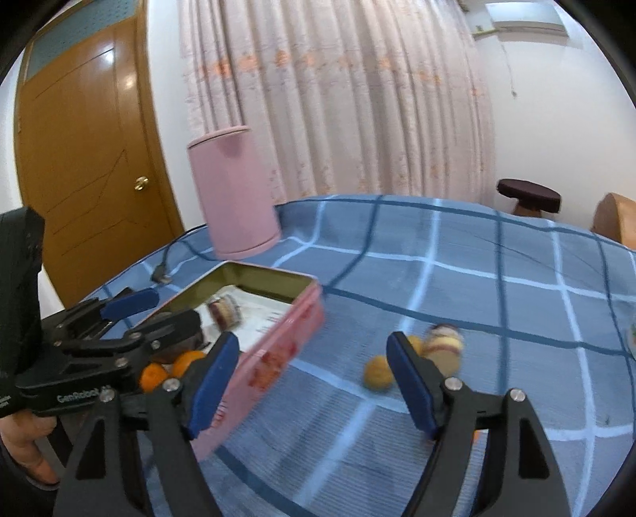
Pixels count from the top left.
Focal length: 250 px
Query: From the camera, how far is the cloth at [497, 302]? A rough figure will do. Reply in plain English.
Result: The range from the camera to the cloth at [497, 302] is 22 cm.
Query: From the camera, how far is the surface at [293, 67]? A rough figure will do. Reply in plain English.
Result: The range from the camera to the surface at [293, 67] is 83 cm.
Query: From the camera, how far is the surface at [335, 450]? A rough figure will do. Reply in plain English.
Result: The range from the camera to the surface at [335, 450] is 13 cm.
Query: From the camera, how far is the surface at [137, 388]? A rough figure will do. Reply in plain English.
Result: The range from the camera to the surface at [137, 388] is 8 cm.
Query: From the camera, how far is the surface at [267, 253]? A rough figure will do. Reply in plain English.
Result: The range from the camera to the surface at [267, 253] is 42 cm.
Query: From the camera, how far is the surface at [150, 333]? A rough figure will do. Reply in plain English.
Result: The range from the camera to the surface at [150, 333] is 11 cm.
